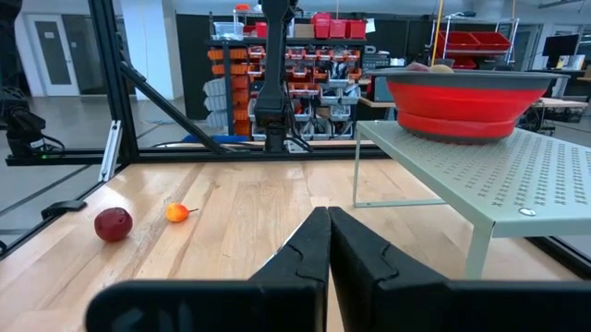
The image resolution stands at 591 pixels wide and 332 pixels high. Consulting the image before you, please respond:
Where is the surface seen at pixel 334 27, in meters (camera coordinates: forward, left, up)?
(2.264, -0.288, 1.074)

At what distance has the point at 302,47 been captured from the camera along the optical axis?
2.34 metres

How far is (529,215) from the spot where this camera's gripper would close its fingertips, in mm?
163

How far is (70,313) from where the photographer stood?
304mm

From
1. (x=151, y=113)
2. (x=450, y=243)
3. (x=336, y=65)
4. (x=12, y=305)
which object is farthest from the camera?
(x=151, y=113)

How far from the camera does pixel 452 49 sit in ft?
16.16

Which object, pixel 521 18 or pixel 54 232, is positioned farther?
pixel 521 18

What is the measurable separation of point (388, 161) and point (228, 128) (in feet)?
7.85

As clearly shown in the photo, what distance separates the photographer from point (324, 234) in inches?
3.13

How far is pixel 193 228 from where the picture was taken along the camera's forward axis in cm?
46.0

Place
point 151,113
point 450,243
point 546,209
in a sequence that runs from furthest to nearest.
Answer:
point 151,113 > point 450,243 > point 546,209

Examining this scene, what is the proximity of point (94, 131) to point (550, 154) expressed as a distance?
3953 millimetres

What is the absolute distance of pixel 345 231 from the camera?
8.1 centimetres

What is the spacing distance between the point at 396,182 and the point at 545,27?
20.167ft

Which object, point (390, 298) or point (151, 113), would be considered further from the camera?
point (151, 113)

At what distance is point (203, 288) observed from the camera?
34 mm

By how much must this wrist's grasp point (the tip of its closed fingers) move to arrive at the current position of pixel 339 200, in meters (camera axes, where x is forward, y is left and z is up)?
(0.445, -0.068, -0.044)

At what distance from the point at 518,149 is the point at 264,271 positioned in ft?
1.24

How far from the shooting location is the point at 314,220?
3.55 inches

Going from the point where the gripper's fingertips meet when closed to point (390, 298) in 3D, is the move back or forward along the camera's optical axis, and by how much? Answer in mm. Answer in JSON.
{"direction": "back", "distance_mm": 59}

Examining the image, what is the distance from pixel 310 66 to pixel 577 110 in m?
2.73

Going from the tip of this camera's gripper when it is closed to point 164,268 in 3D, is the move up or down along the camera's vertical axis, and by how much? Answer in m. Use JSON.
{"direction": "down", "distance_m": 0.109}

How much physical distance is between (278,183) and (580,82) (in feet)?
20.22

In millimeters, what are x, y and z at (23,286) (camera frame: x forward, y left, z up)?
(338, 314, -137)

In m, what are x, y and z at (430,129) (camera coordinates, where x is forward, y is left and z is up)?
(0.358, -0.162, 0.046)

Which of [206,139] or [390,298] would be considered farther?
[206,139]

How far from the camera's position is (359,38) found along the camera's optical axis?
2313 mm
